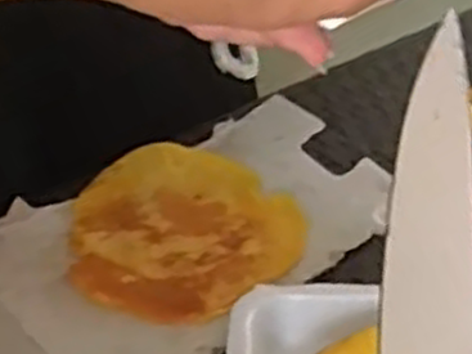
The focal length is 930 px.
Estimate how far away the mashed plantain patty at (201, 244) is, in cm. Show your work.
Opposite edges: (68, 233), (305, 233)
Physical span ≈ 13.5 cm
Apparent span = 305 - 68 = 237 px
Distance from the camera = focal length · physical span / apparent span = 930 · 13.5 / 237 = 53.0 cm
